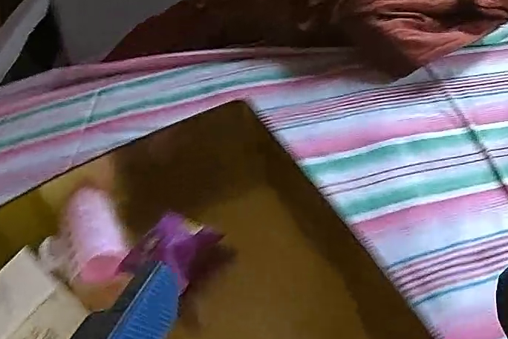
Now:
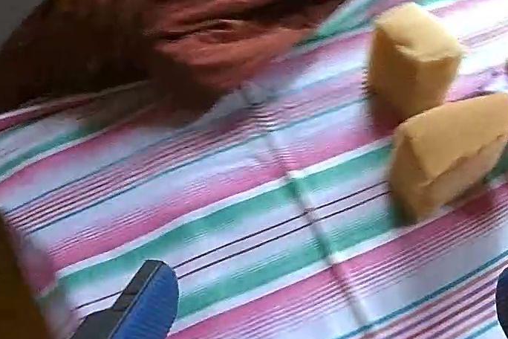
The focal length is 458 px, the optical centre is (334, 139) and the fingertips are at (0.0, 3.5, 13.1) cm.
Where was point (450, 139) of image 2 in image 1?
out of view
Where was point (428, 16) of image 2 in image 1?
out of view
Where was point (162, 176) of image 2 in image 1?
[368, 113]
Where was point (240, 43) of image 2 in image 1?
[430, 33]
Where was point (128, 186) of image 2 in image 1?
[337, 115]
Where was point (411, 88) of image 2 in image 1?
out of view
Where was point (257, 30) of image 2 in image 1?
[440, 28]
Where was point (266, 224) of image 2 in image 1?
[452, 154]
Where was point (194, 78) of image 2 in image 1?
[399, 49]
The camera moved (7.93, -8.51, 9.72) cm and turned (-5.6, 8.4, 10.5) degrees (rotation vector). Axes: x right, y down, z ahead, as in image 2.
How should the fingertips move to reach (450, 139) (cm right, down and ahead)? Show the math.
Same point in image 1: out of view, so can't triangulate
Depth by eye ≈ 22.4 cm
Right of the camera = (x - centre x) * depth / focal length = (450 - 334) * 22.4 / 458 = 5.7 cm
Down from the camera = (y - centre y) * depth / focal length = (139 - 139) * 22.4 / 458 = 0.0 cm
From the fingertips = (right, down, depth) - fingertips = (5.7, 0.0, 22.4) - (0.0, 3.5, 13.1) = (5.7, -3.5, 9.3) cm
Between the fingers? no
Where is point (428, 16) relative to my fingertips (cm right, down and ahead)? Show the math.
Same point in image 1: out of view, so can't triangulate
Depth by eye ≈ 28.6 cm
Right of the camera ≈ 6.1 cm
Down from the camera ≈ -8.0 cm
From the fingertips = (right, down, depth) - fingertips = (6.1, -8.0, 28.6) - (0.0, 3.5, 13.1) = (6.1, -11.5, 15.5) cm
Between the fingers? no
